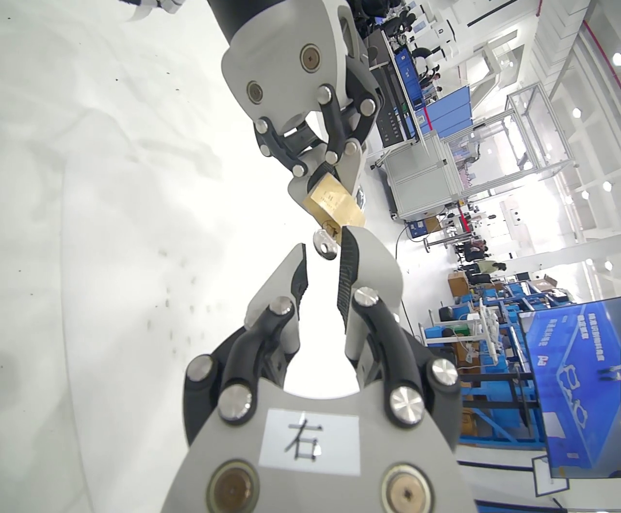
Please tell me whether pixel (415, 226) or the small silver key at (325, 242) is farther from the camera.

Between pixel (415, 226) and the small silver key at (325, 242), the more distant from the lens is pixel (415, 226).

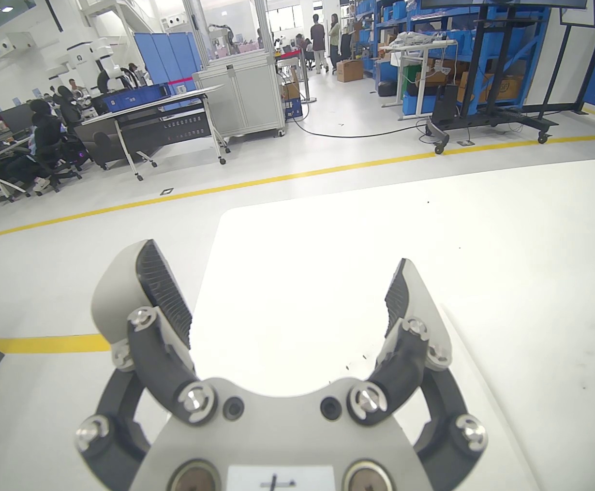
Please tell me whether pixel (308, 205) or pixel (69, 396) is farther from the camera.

Between pixel (308, 205) and pixel (69, 396), the more distant from the lens is pixel (69, 396).

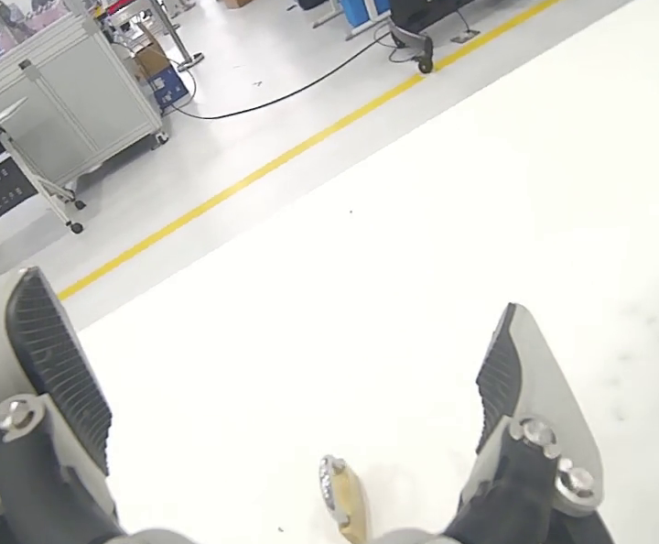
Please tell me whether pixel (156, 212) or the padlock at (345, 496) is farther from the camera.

Between pixel (156, 212) and the padlock at (345, 496), the more distant from the lens is pixel (156, 212).

